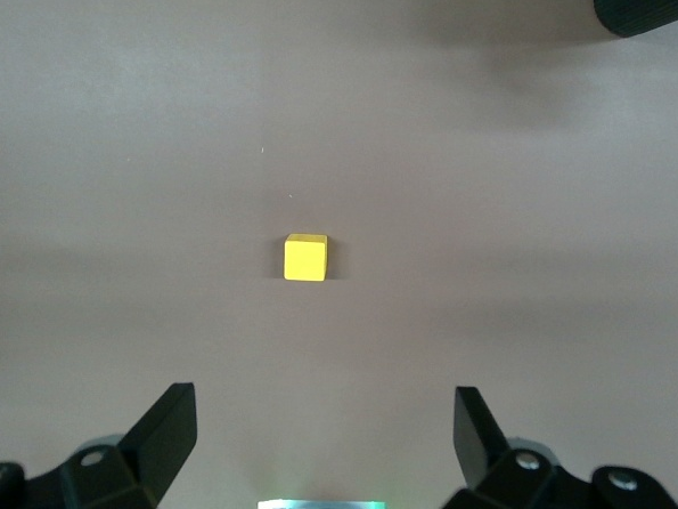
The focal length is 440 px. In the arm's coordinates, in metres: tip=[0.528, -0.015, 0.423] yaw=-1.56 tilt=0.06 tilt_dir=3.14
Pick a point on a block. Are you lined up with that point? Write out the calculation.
Block: pixel (307, 257)
Going straight down, the gripper lands at: (347, 225)
Offset right in the picture: about -0.048 m
Offset up in the picture: about -0.031 m
Picture right, in the arm's axes = (cos(yaw), sin(yaw)) = (cos(-1.56), sin(-1.56)) = (0.011, -1.000)
Picture up, in the arm's axes = (-sin(yaw), cos(yaw)) = (1.000, 0.011)
Move = offset right * picture right + offset up * picture up = -0.048 * (0.011, -1.000) + (-0.031) * (1.000, 0.011) = (-0.032, 0.048) m
Target = tip + move = (0.528, -0.015) + (-0.032, 0.048) = (0.496, 0.033) m
Length of the move = sqrt((-0.032)^2 + 0.048^2) = 0.058 m
Lined up (within 0.02 m)? 0.058 >= 0.02, so no
